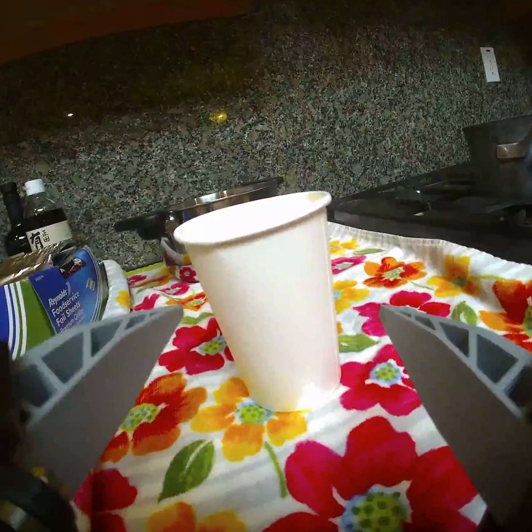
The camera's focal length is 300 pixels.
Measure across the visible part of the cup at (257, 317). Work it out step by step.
Physical size ~ 12.0 cm
Edges: (251, 201), (262, 406)
Size in the image = sqrt((262 - 251)**2 + (406 - 201)**2) = 205 px
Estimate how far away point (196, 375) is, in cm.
20.9
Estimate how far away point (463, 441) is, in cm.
6.6
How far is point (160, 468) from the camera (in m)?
0.135
